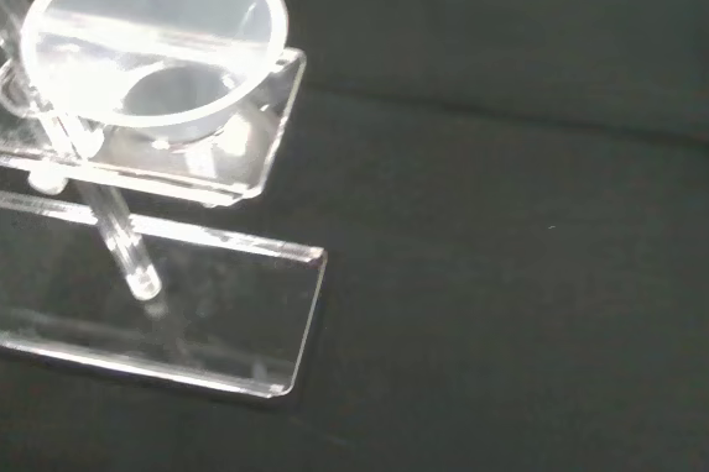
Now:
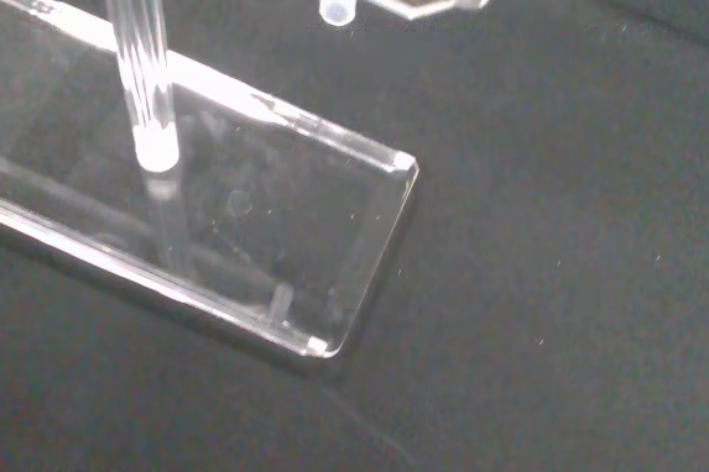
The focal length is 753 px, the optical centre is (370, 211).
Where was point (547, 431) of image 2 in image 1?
[441, 410]
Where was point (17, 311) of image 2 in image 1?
[76, 411]
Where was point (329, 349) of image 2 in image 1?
[284, 389]
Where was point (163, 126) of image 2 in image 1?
[144, 269]
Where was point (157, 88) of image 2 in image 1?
[132, 244]
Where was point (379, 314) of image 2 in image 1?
[315, 358]
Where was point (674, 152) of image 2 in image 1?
[505, 200]
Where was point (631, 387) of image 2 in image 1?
[495, 368]
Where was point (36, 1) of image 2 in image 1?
[46, 203]
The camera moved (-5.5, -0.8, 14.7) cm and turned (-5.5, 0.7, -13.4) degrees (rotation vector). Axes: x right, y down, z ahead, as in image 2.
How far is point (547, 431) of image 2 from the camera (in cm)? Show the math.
In image 1: (441, 410)
Lens distortion: small
With the camera's turn undone = (441, 410) rotated by (5.5, -0.7, 13.4) degrees = (392, 345)
Parallax in x = 392 − 547 = -155 px
Pixels from centre = 392 − 370 = 22 px
Depth = (focal length × move right − pixels from centre × move ahead) ÷ parallax = (753 × (-5.5) − 22 × 14.7) ÷ (-155) = (-4141.5 − 323.4) ÷ (-155) = -4464.9 ÷ (-155) = 28.8 cm
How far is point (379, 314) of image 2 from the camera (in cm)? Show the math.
In image 1: (315, 358)
Lens distortion: small
With the camera's turn undone = (315, 358) rotated by (5.5, -0.7, 13.4) degrees = (283, 267)
Parallax in x = 283 − 379 = -96 px
Pixels from centre = 283 − 370 = -87 px
Depth = (focal length × move right − pixels from centre × move ahead) ÷ parallax = (753 × (-5.5) − (-87) × 14.7) ÷ (-96) = (-4141.5 − (-1278.9)) ÷ (-96) = -2862.6 ÷ (-96) = 29.8 cm
